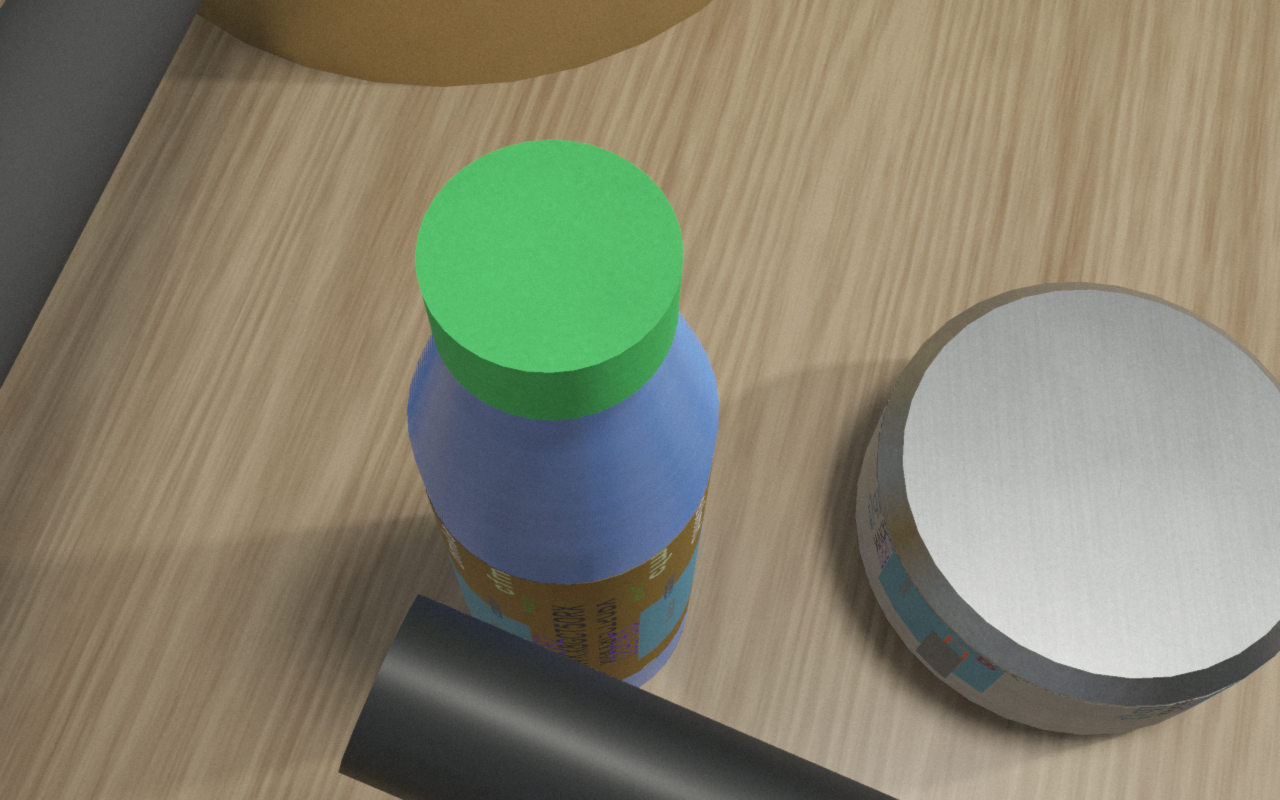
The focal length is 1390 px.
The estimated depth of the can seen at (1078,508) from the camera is 25.4 cm.
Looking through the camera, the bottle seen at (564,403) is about 15.7 cm away.
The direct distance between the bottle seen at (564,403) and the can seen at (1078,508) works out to 13.3 cm.
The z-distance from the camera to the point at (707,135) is 32.9 cm.
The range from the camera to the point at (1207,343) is 26.8 cm.
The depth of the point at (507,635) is 15.8 cm.
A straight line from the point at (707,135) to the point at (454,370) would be 18.2 cm long.
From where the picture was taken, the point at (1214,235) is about 31.9 cm away.
